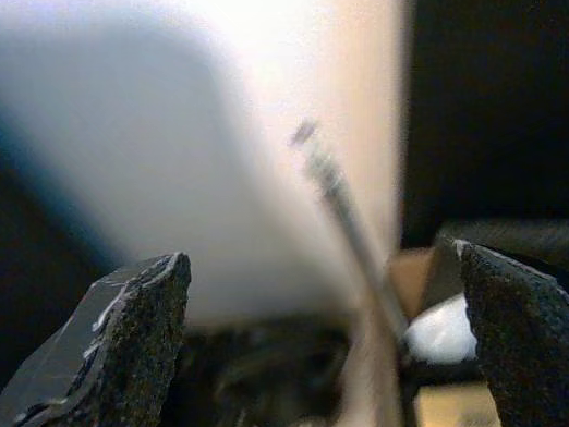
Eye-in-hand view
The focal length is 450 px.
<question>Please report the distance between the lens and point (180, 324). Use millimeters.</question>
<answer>102</answer>
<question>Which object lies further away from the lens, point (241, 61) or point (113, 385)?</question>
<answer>point (241, 61)</answer>
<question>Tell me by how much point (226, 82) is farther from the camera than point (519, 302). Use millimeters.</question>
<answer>373</answer>
